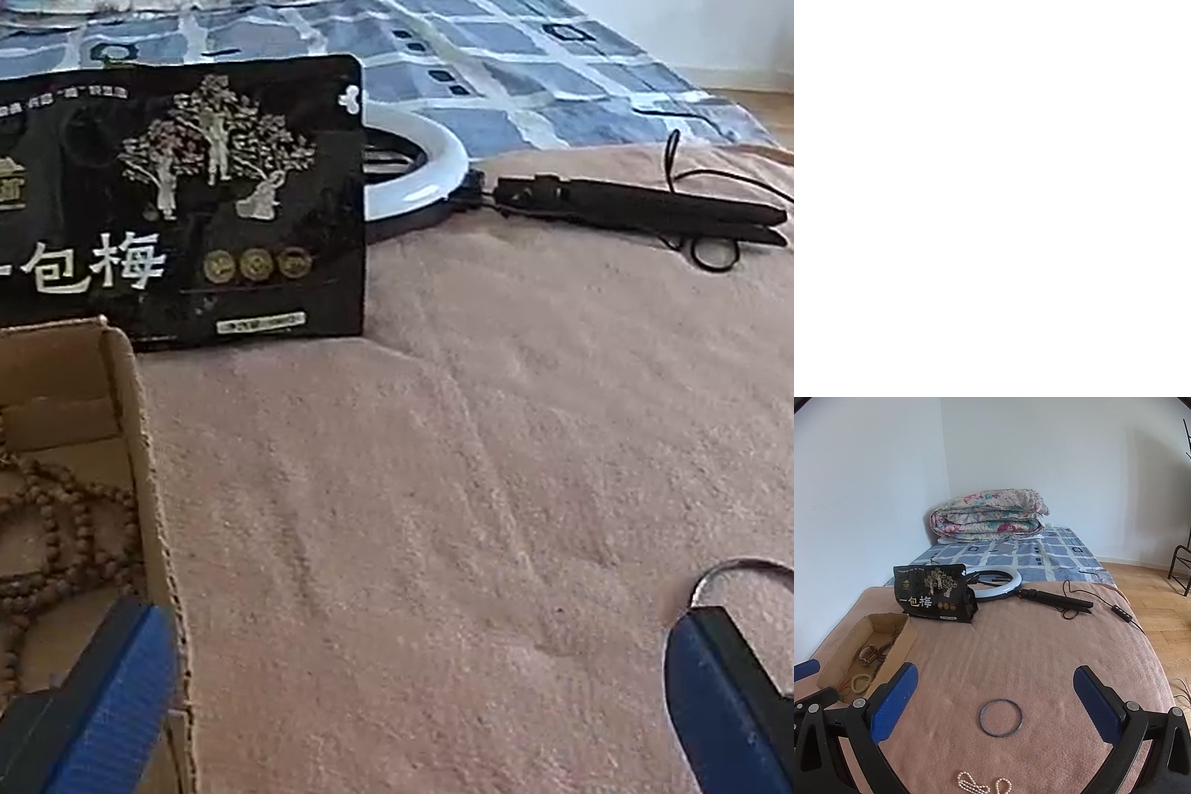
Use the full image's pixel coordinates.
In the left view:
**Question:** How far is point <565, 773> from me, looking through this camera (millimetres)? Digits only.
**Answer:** 277

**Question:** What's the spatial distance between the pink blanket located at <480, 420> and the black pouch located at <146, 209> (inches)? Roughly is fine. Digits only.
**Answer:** 8

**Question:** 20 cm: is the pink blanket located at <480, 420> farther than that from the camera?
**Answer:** Yep

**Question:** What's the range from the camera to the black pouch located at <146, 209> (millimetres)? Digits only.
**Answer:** 427

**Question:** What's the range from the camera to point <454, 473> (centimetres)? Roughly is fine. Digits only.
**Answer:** 39

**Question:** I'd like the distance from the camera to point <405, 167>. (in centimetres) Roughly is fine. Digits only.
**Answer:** 68

